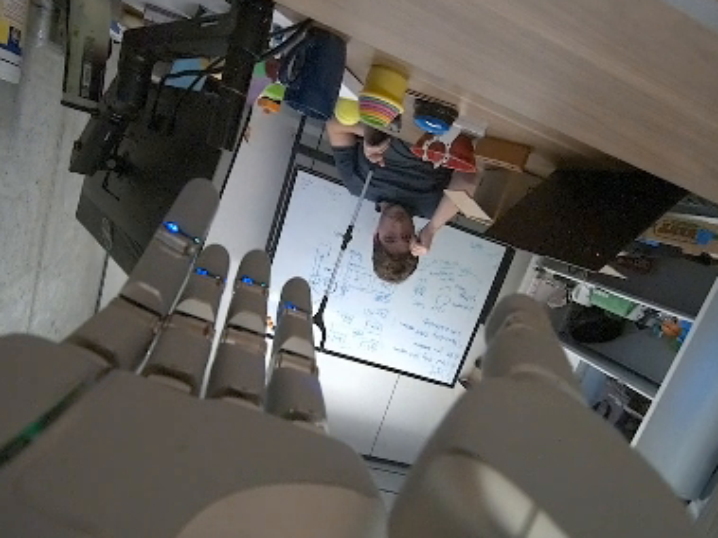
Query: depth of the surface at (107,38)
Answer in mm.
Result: 872 mm.
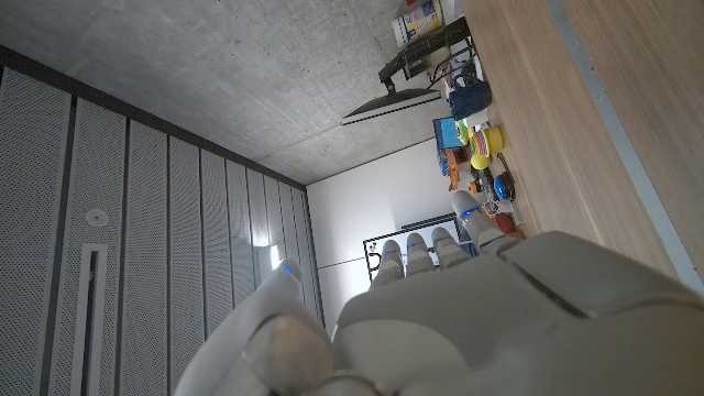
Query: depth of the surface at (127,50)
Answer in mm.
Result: 1050 mm.
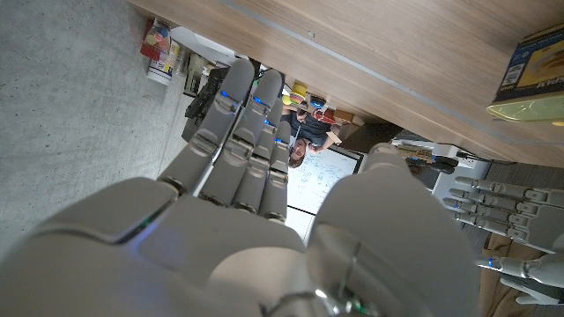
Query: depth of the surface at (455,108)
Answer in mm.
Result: 475 mm.
